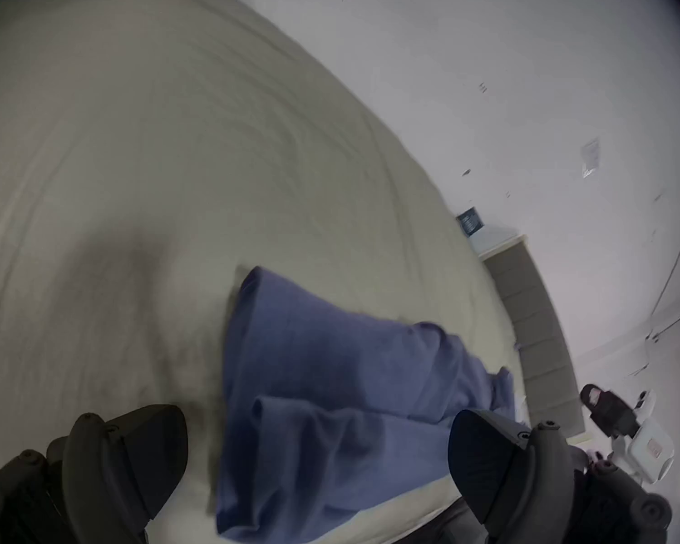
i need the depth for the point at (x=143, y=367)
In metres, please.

0.076 m

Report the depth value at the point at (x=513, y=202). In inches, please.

49.0 in

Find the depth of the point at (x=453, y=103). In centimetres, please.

89.5 cm

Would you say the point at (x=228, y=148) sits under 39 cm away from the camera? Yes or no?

yes

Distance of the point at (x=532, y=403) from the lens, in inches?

33.5 in

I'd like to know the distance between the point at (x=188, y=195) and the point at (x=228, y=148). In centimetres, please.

6.3 cm

